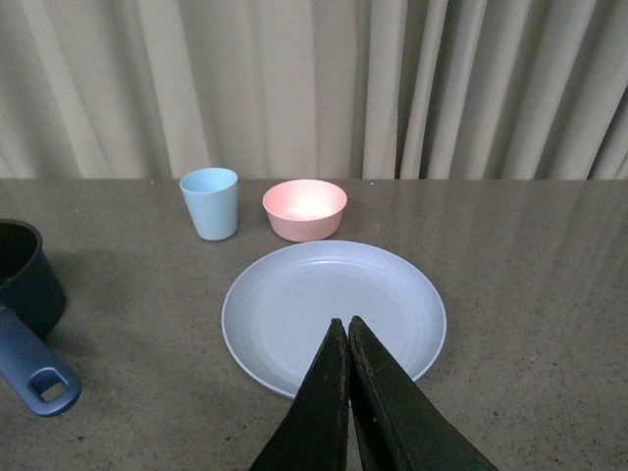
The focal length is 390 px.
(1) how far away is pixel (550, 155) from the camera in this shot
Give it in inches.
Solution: 27.6
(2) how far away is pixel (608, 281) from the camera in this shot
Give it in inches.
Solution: 18.6
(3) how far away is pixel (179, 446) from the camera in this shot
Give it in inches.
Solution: 12.0
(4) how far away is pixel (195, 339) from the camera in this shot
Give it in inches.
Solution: 15.7
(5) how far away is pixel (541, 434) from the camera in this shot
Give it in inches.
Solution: 12.3
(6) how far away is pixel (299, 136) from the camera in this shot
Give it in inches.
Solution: 26.1
